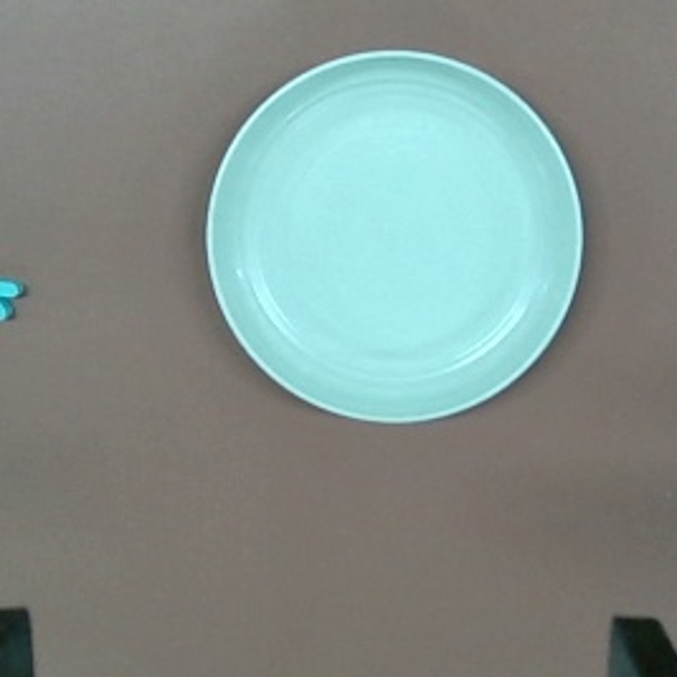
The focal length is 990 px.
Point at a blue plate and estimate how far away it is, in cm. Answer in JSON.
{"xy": [396, 237], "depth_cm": 53.9}
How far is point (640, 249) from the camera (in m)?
0.539
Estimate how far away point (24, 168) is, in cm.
54.3
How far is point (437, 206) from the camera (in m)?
0.535
